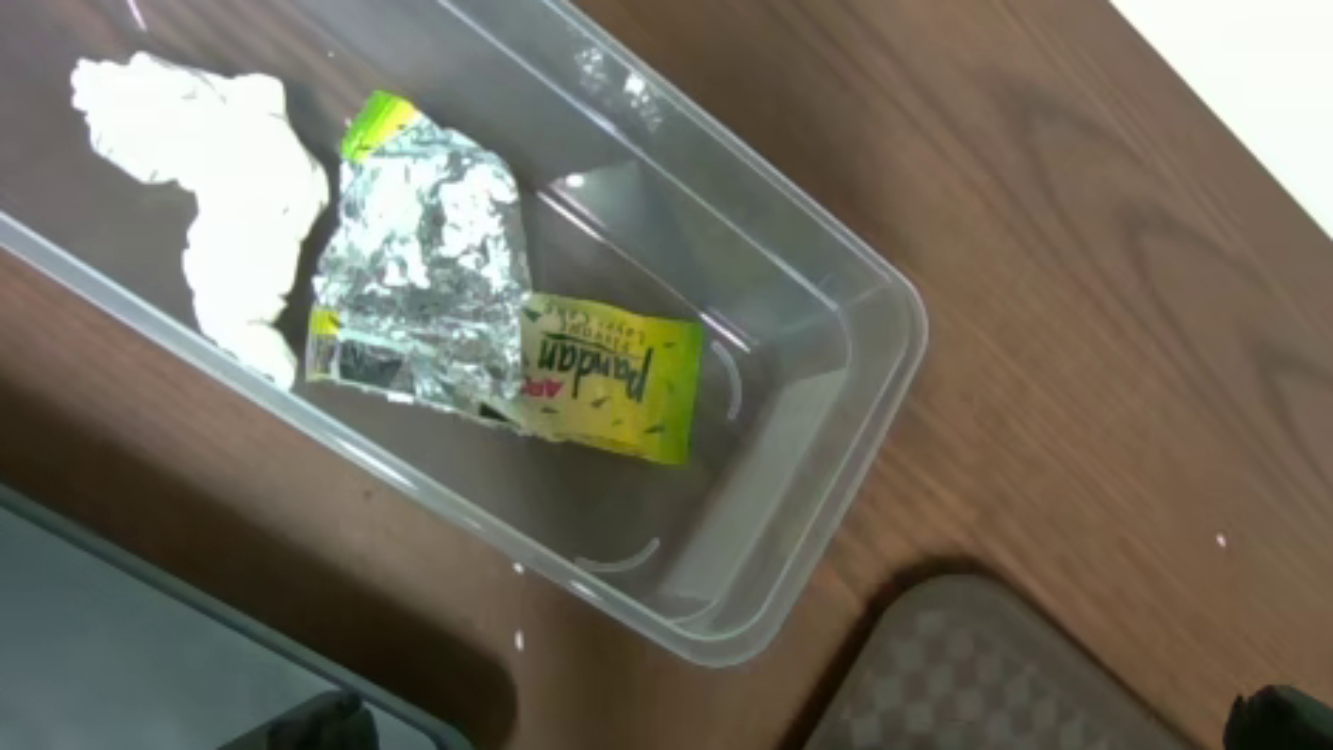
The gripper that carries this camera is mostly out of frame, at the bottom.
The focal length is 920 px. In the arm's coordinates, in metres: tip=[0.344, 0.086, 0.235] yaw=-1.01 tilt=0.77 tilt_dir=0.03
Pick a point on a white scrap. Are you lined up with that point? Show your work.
White scrap: at (185, 125)
Where the gripper would land, going straight down: (479, 635)
Offset right in the image ≈ -0.099 m
Offset up in the image ≈ 0.151 m
Image right, in the arm's axes = (cos(yaw), sin(yaw)) = (cos(-1.01), sin(-1.01)) = (0.532, -0.847)
Image up, in the arm's axes = (-sin(yaw), cos(yaw)) = (0.847, 0.532)
Move = offset right × image right + offset up × image up = -0.099 × (0.532, -0.847) + 0.151 × (0.847, 0.532) = (0.075, 0.164) m
New position = tip + move = (0.344, 0.086) + (0.075, 0.164) = (0.419, 0.250) m
Length of the move = √(0.075² + 0.164²) = 0.180 m
Lined up (within 0.02 m)? 0.180 ≥ 0.02, so no
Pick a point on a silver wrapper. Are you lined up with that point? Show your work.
Silver wrapper: at (425, 258)
Where the gripper would land, going straight down: (479, 635)
Offset right in the image ≈ -0.028 m
Offset up in the image ≈ 0.120 m
Image right, in the arm's axes = (cos(yaw), sin(yaw)) = (cos(-1.01), sin(-1.01)) = (0.532, -0.847)
Image up, in the arm's axes = (-sin(yaw), cos(yaw)) = (0.847, 0.532)
Move = offset right × image right + offset up × image up = -0.028 × (0.532, -0.847) + 0.120 × (0.847, 0.532) = (0.087, 0.088) m
New position = tip + move = (0.344, 0.086) + (0.087, 0.088) = (0.431, 0.174) m
Length of the move = √(0.087² + 0.088²) = 0.124 m
Lined up (within 0.02 m)? 0.124 ≥ 0.02, so no
